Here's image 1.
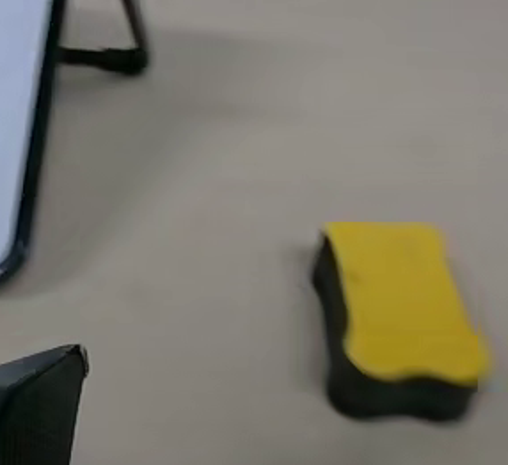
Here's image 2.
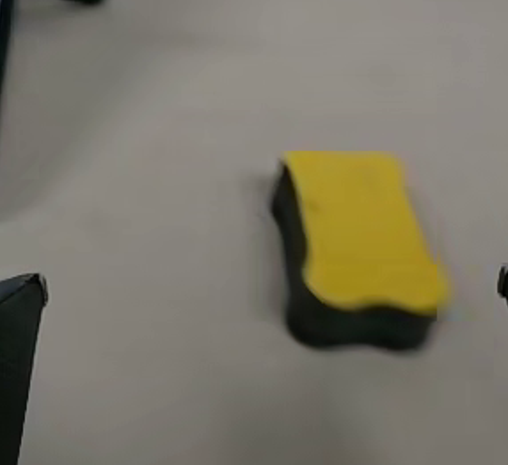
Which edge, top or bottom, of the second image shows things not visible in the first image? Bottom.
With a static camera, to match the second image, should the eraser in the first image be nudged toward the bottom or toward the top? Toward the top.
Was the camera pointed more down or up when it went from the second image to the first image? Up.
